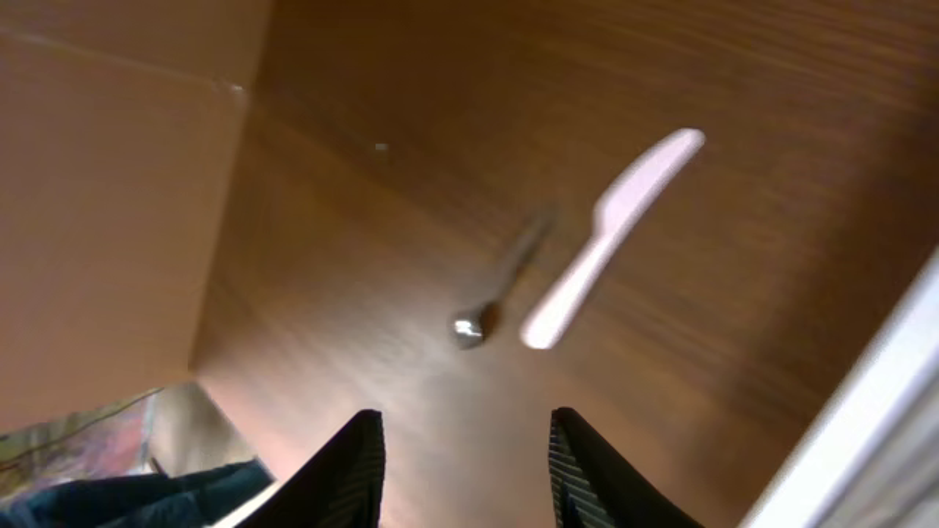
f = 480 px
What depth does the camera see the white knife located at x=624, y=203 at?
around 30.3 cm
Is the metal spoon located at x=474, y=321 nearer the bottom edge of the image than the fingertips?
no
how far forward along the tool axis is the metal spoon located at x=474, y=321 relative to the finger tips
around 24.4 cm
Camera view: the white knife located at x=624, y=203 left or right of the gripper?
right
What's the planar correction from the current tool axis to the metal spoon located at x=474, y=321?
right 0.3 cm, then down 13.1 cm
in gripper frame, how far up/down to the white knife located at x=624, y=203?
down 2.6 cm
